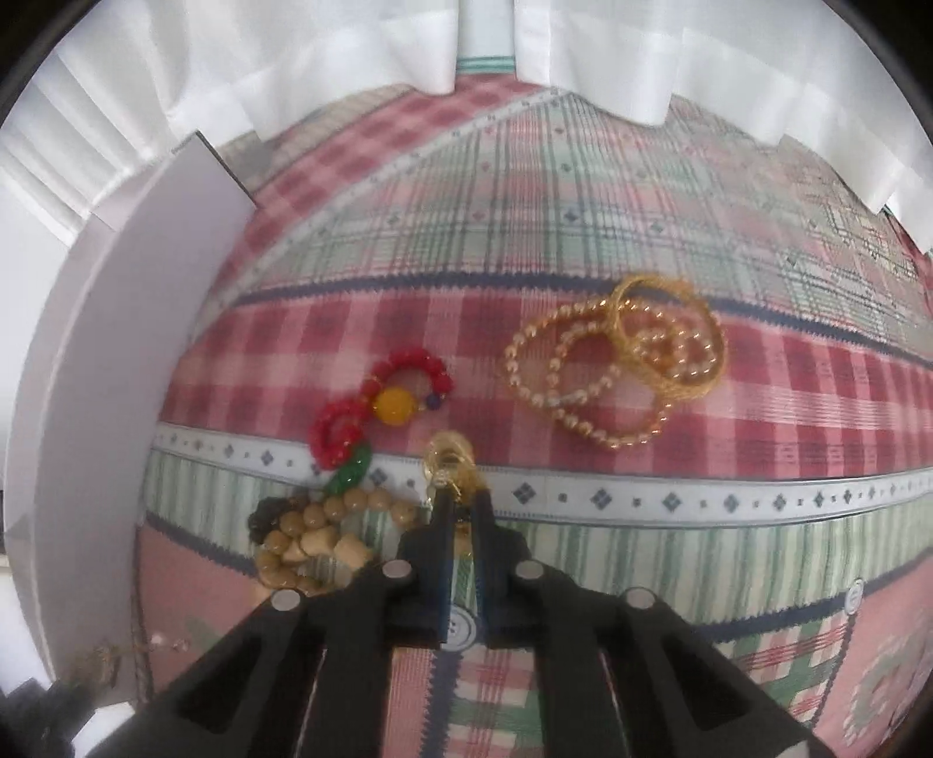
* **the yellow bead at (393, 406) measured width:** 18 mm
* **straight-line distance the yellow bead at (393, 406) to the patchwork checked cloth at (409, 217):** 126 mm
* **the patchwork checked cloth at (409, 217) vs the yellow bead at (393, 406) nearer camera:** the yellow bead
